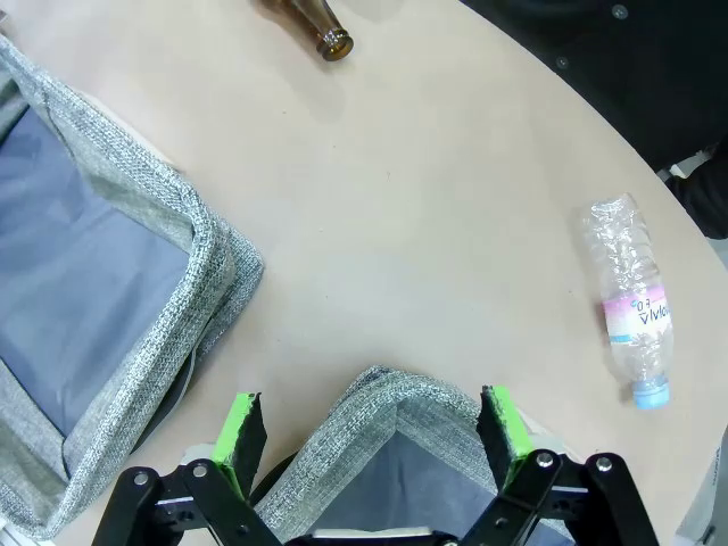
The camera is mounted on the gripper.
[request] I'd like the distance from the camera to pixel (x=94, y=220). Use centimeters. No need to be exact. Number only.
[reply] 24
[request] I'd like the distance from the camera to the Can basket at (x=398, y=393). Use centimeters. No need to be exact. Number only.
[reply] 18
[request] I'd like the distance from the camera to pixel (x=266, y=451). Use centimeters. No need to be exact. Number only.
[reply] 24
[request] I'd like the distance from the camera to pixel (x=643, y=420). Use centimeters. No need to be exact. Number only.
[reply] 29
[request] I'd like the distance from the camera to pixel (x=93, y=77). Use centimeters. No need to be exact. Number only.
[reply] 26
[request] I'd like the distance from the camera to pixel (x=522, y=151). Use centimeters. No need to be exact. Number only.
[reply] 30
